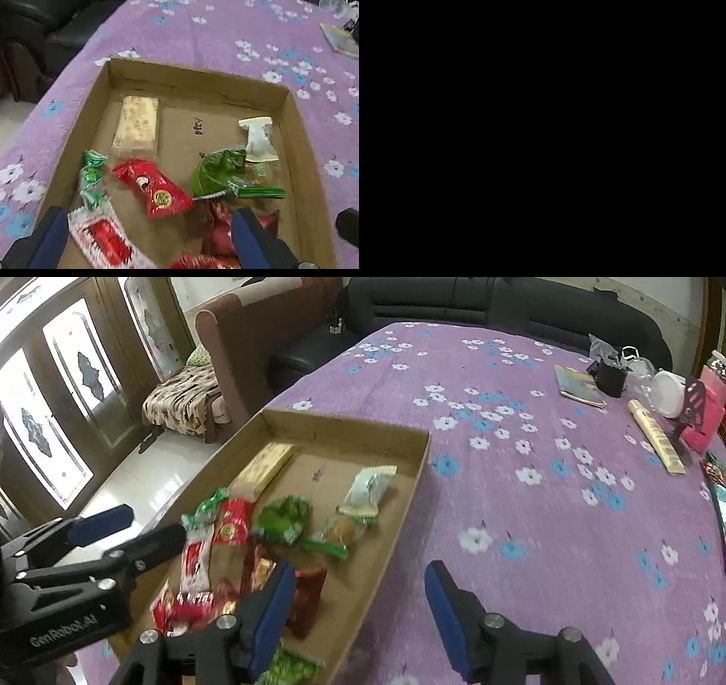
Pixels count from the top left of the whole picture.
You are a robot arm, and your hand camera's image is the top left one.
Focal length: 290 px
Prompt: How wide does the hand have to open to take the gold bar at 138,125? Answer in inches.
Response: 1.5

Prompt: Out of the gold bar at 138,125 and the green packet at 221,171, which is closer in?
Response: green packet

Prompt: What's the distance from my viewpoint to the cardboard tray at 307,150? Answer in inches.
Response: 9.1

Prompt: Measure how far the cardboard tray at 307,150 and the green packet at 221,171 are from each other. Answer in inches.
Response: 3.6

